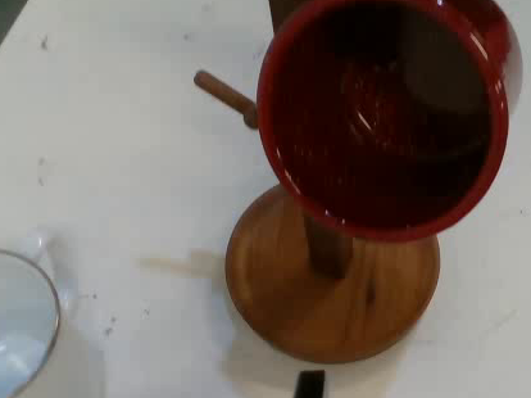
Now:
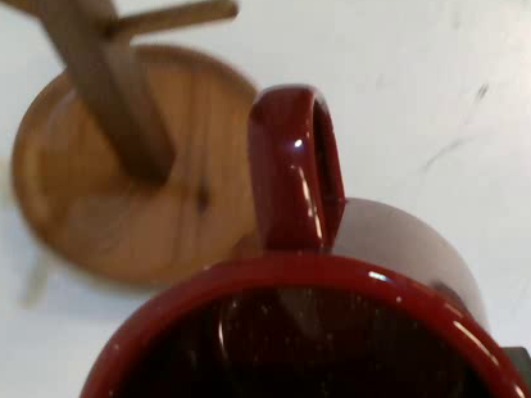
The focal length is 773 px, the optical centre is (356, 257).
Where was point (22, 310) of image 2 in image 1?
[222, 372]
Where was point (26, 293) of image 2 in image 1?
[226, 359]
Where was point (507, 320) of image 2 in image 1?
out of view
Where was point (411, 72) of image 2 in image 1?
out of view
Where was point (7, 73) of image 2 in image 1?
[223, 191]
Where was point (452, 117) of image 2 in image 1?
out of view
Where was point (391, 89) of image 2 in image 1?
out of view
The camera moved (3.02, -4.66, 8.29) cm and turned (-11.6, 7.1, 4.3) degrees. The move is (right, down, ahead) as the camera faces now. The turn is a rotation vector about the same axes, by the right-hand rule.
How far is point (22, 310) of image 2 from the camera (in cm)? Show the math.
Match in image 1: (222, 372)
Lens distortion: small
Corrected for the turn = (222, 372) rotated by (11.6, -7.1, -4.3) degrees = (126, 229)
Shift in x = 126 - 22 = 104 px
Pixels from centre = 126 - 356 = -230 px
Depth = (focal length × move right - pixels from centre × move ahead) / shift = (773 × 3.02 - (-230) × 8.29) / 104 = (2334.46 - (-1906.7)) / 104 = 4241.16 / 104 = 40.8 cm
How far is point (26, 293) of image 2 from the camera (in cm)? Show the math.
Match in image 1: (226, 359)
Lens distortion: small
Corrected for the turn = (226, 359) rotated by (11.6, -7.1, -4.3) degrees = (128, 216)
Shift in x = 128 - 26 = 102 px
Pixels from centre = 128 - 356 = -228 px
Depth = (focal length × move right - pixels from centre × move ahead) / shift = (773 × 3.02 - (-228) × 8.29) / 102 = (2334.46 - (-1890.12)) / 102 = 4224.58 / 102 = 41.4 cm
